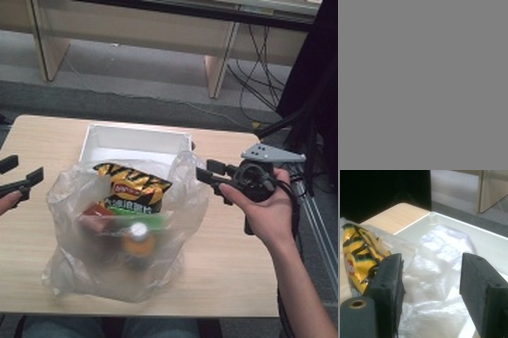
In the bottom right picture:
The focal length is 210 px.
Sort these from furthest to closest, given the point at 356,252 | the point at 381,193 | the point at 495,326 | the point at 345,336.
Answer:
1. the point at 381,193
2. the point at 356,252
3. the point at 495,326
4. the point at 345,336

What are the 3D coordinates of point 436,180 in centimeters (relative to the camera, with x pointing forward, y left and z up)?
(259.1, -15.7, 91.7)

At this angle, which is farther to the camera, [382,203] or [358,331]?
[382,203]

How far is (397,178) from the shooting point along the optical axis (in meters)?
1.540

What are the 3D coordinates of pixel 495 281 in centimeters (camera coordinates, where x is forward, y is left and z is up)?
(7.6, -2.6, -1.0)

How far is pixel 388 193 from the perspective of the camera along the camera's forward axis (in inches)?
62.50

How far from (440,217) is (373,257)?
30.9 centimetres

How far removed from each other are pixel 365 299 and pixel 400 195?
1.647 m

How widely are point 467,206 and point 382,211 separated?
2.898ft

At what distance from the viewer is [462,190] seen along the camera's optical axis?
232.7 centimetres

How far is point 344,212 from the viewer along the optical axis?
4.556ft

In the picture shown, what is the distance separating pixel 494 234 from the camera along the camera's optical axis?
1.383ft

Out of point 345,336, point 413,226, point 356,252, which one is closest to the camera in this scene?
point 345,336

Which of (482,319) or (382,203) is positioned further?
(382,203)

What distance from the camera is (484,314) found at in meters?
0.076

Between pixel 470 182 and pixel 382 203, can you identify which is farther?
pixel 470 182

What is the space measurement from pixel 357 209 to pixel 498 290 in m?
1.509

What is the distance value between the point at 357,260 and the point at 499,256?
31.0 cm

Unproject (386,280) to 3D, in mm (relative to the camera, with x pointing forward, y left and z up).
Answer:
(78, 14, -10)

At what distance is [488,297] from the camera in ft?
0.243

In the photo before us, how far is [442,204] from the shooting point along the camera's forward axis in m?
2.110

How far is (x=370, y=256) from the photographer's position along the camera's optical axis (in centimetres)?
22.8
